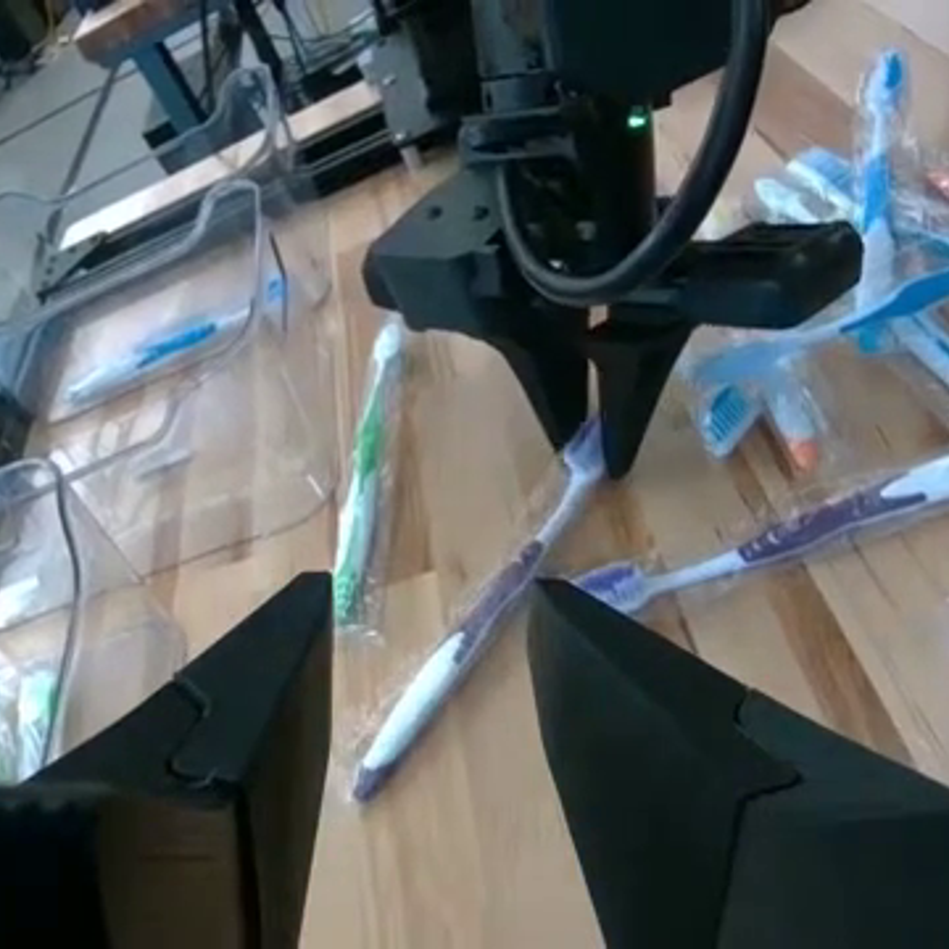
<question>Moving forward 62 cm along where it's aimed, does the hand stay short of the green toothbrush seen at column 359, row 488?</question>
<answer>no</answer>
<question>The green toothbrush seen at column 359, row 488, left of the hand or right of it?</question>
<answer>left</answer>
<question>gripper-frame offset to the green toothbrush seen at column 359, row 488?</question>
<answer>left: 1.1 cm / down: 8.5 cm / forward: 28.0 cm</answer>
